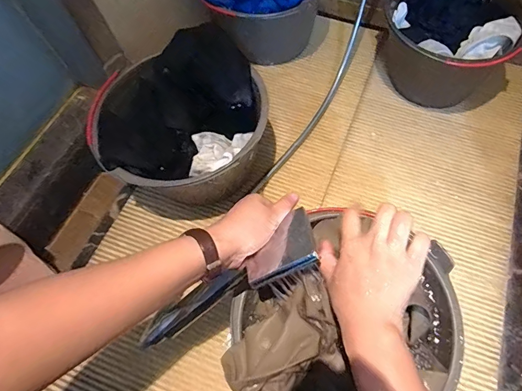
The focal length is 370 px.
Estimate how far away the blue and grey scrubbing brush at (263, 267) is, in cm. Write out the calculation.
Opposite edges: (140, 348), (308, 219)
True span across the view ≈ 24.8 cm
Span in the image = √((308 - 140)² + (348 - 219)²) = 212 px
Depth = focal length × true span / span in the image = 370 × 24.8 / 212 = 43.3 cm
